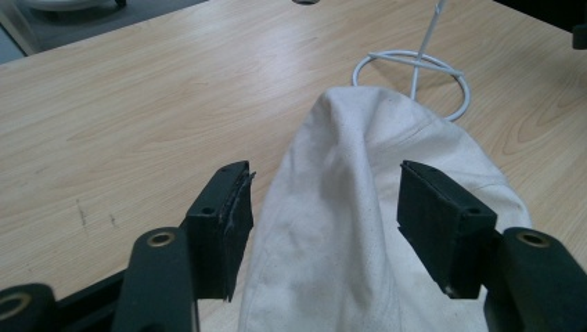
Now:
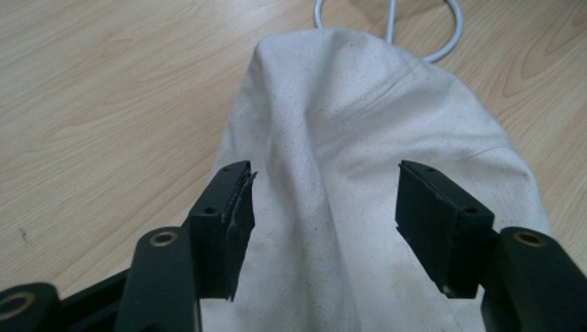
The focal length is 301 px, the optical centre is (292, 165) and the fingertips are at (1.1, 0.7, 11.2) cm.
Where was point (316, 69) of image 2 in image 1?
[369, 111]
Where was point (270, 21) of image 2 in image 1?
[318, 80]
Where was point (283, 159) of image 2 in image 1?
[346, 164]
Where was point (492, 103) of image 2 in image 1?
[494, 157]
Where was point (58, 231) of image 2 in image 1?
[140, 220]
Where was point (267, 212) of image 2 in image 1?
[318, 215]
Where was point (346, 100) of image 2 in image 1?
[385, 137]
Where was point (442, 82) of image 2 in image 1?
[454, 133]
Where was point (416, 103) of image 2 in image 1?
[434, 146]
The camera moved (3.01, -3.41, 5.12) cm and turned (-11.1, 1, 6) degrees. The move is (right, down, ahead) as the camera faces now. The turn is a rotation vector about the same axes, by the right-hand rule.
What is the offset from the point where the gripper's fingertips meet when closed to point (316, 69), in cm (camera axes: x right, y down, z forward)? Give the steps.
Match in image 1: (369, 111)
Lens distortion: small
With the camera's turn undone = (369, 111) rotated by (11.1, -1, -6) degrees = (358, 40)
Disparity in x = 358 − 316 = 42 px
Pixels from centre = 358 − 292 = 66 px
Depth = (focal length × move right − pixels from centre × move ahead) / disparity = (301 × 3.01 − 66 × 5.12) / 42 = (906.01 − 337.92) / 42 = 568.09 / 42 = 13.5 cm
Right of the camera = (x − centre x) × depth / focal length = (316 − 292) × 13.5 / 301 = 1.1 cm
Down from the camera = (y − centre y) × depth / focal length = (69 − 165) × 13.5 / 301 = -4.3 cm
From the fingertips = (right, down, depth) − fingertips = (1.1, -4.3, 13.5) − (1.1, 0.7, 11.2) = (0.0, -5.0, 2.3) cm
Between the fingers? no
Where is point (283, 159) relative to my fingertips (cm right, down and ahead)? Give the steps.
Match in image 1: (346, 164)
Lens distortion: small
With the camera's turn undone = (346, 164) rotated by (11.1, -1, -6) degrees = (338, 100)
Disparity in y = 100 − 159 = -59 px
Pixels from centre = 100 − 165 = -65 px
Depth = (focal length × move down − pixels from centre × move ahead) / disparity = (301 × (-3.41) − (-65) × 5.12) / (-59) = (-1026.41 − (-332.8)) / (-59) = -693.61 / (-59) = 11.8 cm
Right of the camera = (x − centre x) × depth / focal length = (283 − 292) × 11.8 / 301 = -0.4 cm
Down from the camera = (y − centre y) × depth / focal length = (159 − 165) × 11.8 / 301 = -0.2 cm
From the fingertips = (right, down, depth) − fingertips = (-0.4, -0.2, 11.8) − (1.1, 0.7, 11.2) = (-1.5, -0.9, 0.6) cm
Between the fingers? maybe
